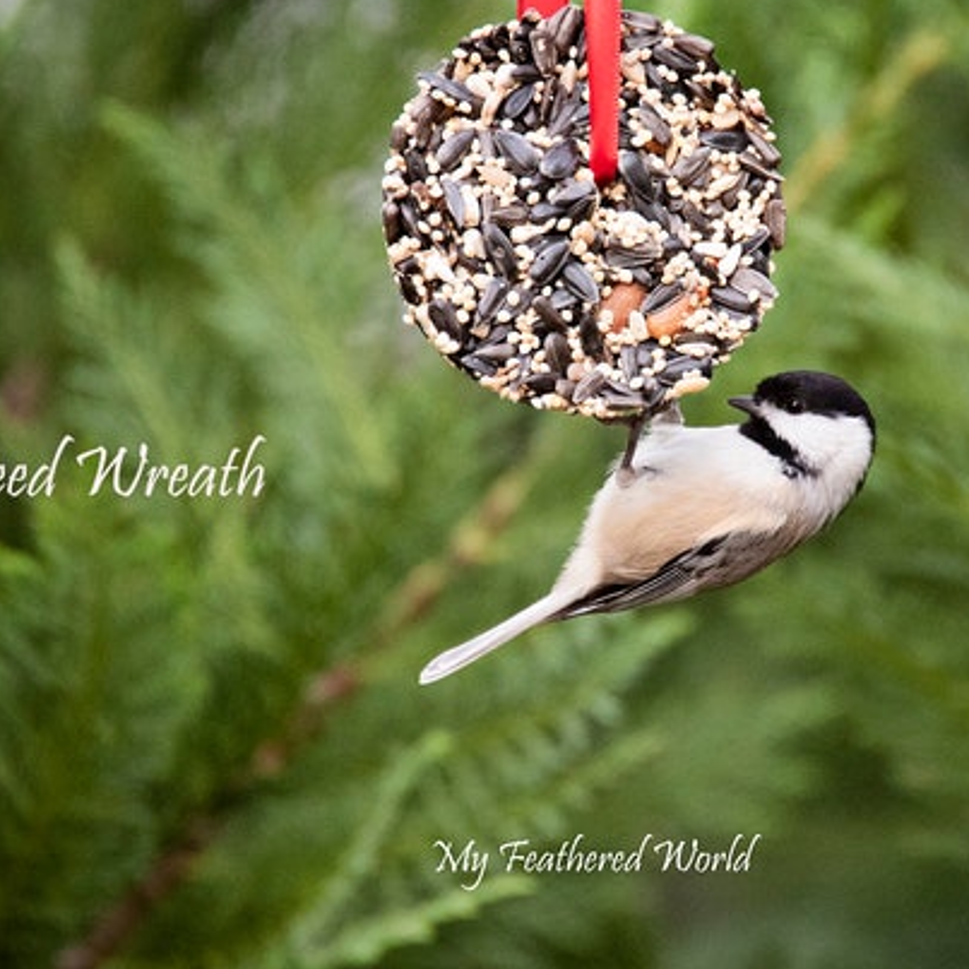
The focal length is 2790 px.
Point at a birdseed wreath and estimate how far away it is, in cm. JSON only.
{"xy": [571, 232], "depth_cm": 64.6}
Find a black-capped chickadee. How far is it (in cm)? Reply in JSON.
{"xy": [703, 506], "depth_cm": 66.2}
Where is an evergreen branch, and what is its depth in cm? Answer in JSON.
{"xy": [296, 732], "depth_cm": 86.7}
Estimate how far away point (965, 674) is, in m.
0.91
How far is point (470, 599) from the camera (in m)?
0.95
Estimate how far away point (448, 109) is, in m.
0.66
